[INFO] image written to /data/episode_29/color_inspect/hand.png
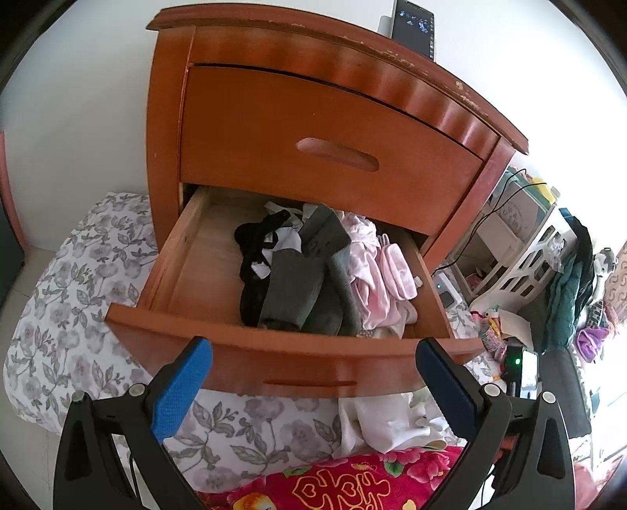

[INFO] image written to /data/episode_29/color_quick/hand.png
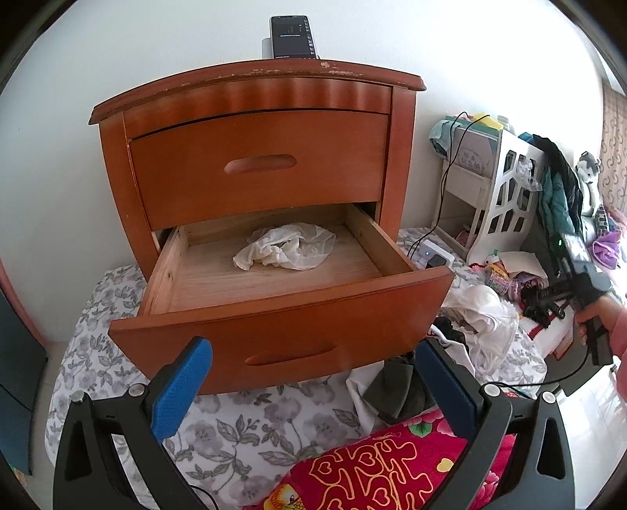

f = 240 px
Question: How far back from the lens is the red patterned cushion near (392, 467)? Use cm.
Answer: That's 17.9 centimetres.

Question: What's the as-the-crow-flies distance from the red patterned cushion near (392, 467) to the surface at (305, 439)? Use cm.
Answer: Best guess: 18.5 centimetres.

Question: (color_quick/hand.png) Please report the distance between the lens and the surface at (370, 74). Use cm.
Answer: Roughly 22.9 centimetres.

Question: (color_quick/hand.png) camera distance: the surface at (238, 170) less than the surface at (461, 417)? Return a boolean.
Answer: false

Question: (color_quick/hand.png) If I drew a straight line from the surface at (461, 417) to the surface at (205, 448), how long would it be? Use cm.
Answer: They're about 41.1 centimetres apart.

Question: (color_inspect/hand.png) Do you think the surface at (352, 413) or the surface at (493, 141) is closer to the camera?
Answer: The surface at (493, 141) is the nearer one.

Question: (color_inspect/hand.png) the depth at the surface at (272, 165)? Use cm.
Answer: Approximately 25.7 centimetres.

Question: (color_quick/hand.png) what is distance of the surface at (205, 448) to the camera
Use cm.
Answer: Somewhere near 29.1 centimetres.

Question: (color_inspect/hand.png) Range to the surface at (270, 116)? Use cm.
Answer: About 21.3 centimetres from the camera.

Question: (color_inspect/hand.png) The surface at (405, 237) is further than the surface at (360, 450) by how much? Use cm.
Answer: Depth difference is 10.5 centimetres.

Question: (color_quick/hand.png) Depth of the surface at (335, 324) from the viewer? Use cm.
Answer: Its depth is about 23.4 centimetres.

